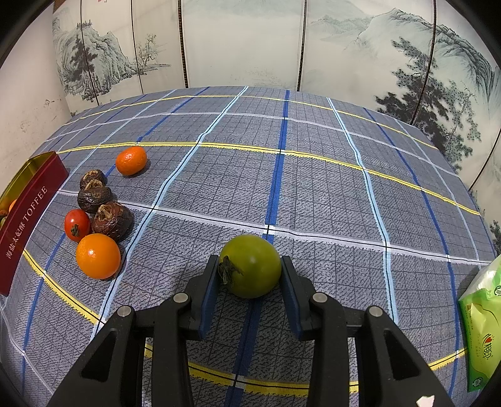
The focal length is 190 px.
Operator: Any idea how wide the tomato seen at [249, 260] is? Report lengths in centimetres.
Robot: Around 3 centimeters
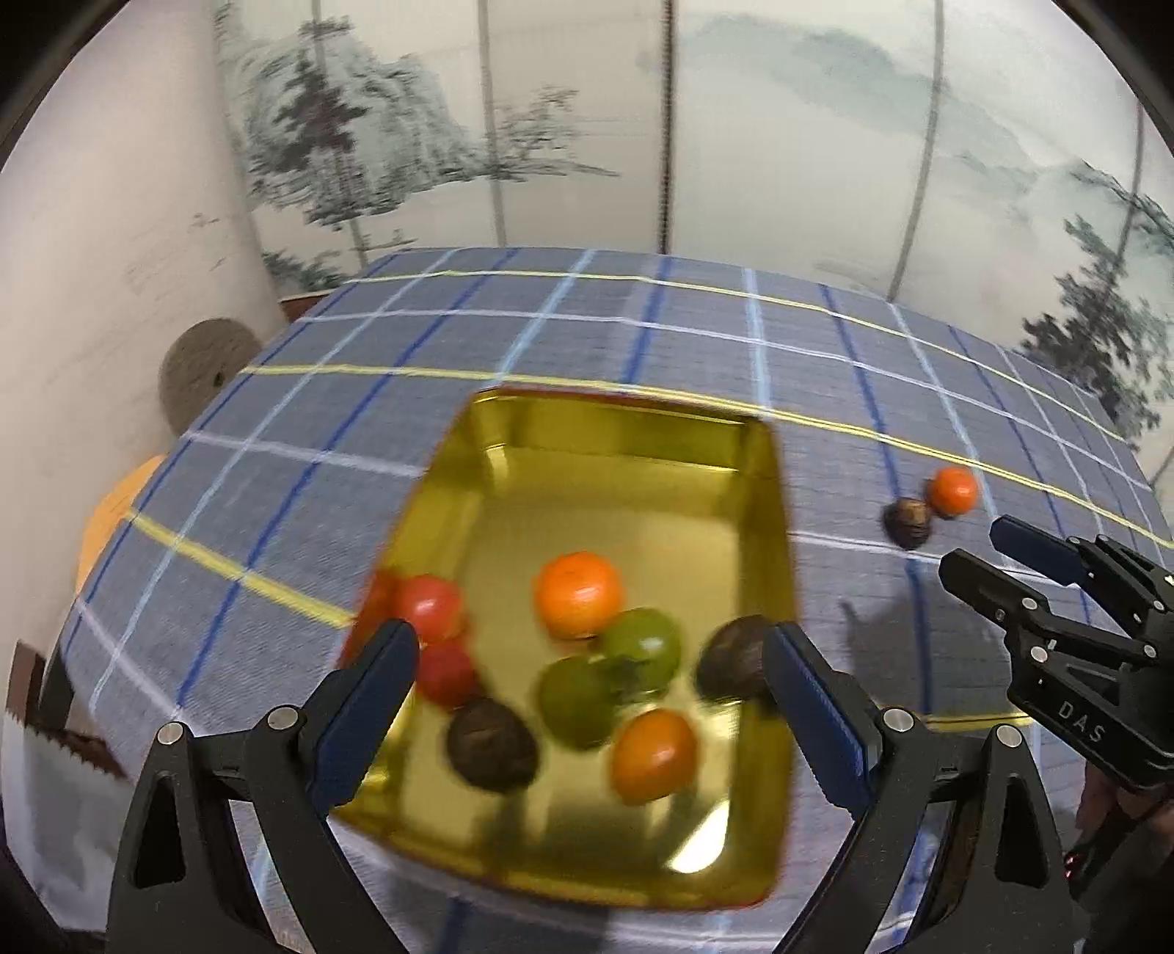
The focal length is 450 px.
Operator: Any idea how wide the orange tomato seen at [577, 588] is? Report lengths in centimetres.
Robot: Around 4 centimeters
